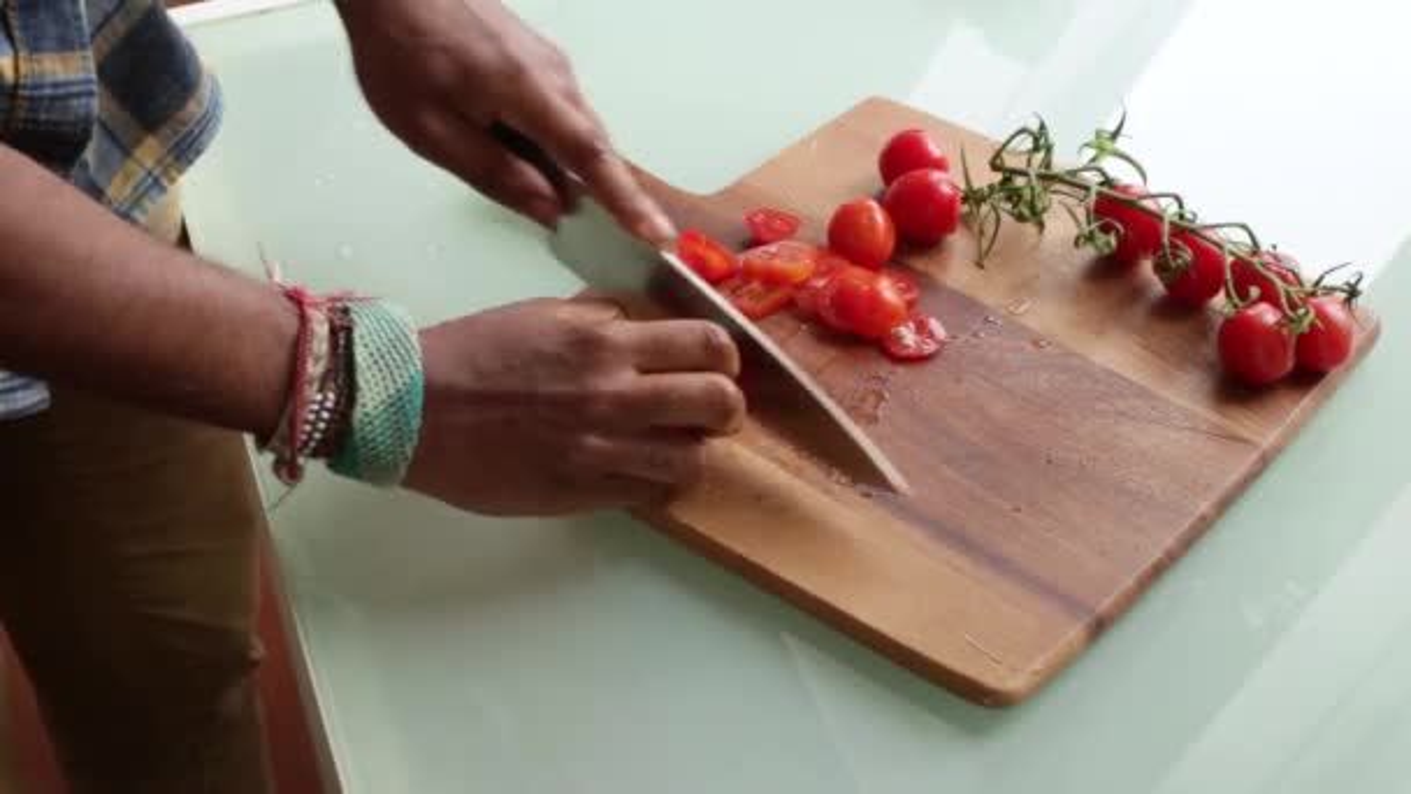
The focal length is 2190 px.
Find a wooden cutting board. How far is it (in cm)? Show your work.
Pixel: (987, 442)
Edge pixels: (653, 191), (1231, 497)
Apparent span = √((1231 - 653)² + (497 - 191)²) = 654 px
True span ≈ 26.5 cm
Depth = focal length × true span / apparent span = 2190 × 26.5 / 654 = 88.7 cm
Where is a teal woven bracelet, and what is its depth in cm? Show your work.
Pixel: (384, 395)
Edge pixels: (377, 484), (388, 305)
Apparent span = √((388 - 377)² + (484 - 305)²) = 179 px
True span ≈ 6.6 cm
Depth = focal length × true span / apparent span = 2190 × 6.6 / 179 = 80.7 cm
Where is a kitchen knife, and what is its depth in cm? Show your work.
Pixel: (760, 354)
Edge pixels: (565, 214), (903, 488)
Apparent span = √((903 - 565)² + (488 - 214)²) = 435 px
True span ≈ 17.4 cm
Depth = focal length × true span / apparent span = 2190 × 17.4 / 435 = 87.6 cm
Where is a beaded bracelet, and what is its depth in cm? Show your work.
Pixel: (351, 391)
Edge pixels: (344, 474), (356, 300)
Apparent span = √((356 - 344)² + (474 - 300)²) = 174 px
True span ≈ 6.4 cm
Depth = focal length × true span / apparent span = 2190 × 6.4 / 174 = 80.6 cm
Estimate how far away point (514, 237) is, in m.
1.031
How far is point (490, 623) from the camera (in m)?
0.841
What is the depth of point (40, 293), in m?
0.752
